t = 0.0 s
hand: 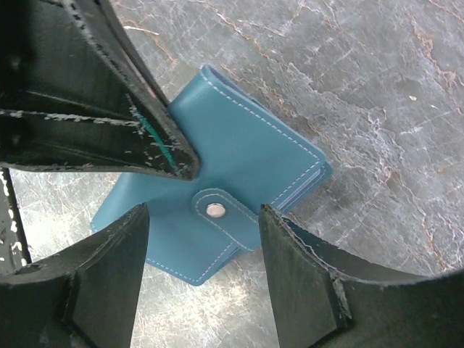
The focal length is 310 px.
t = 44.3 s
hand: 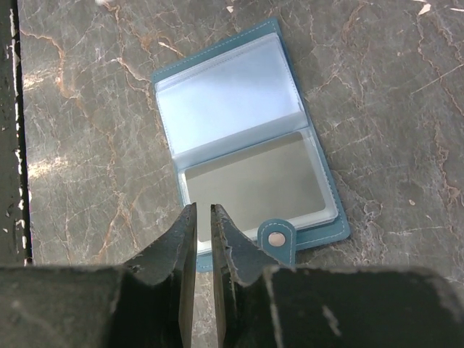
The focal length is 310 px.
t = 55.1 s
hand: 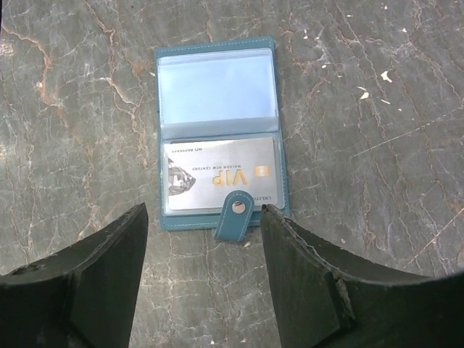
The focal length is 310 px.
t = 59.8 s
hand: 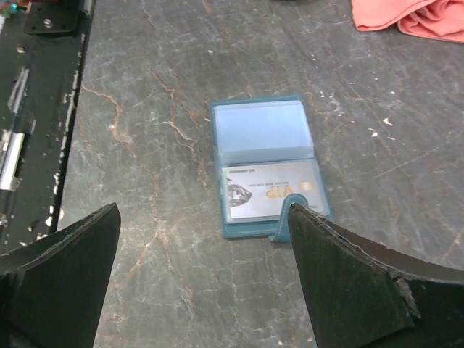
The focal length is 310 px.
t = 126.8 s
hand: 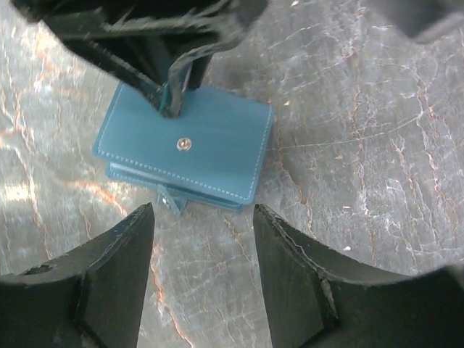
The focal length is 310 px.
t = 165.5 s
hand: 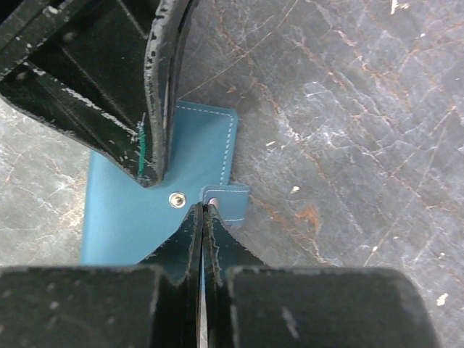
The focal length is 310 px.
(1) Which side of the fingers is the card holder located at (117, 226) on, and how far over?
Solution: left by 4.6 centimeters
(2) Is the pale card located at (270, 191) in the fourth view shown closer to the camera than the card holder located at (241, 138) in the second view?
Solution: no
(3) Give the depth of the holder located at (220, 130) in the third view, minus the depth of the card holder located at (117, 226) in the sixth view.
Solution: 8.8 centimeters
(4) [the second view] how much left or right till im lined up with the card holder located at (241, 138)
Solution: right by 2.6 centimeters
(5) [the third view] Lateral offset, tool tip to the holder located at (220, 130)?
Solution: right by 1.3 centimeters
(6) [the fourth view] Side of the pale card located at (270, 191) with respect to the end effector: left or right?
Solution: right
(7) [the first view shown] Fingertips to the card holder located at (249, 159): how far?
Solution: 3.2 centimeters
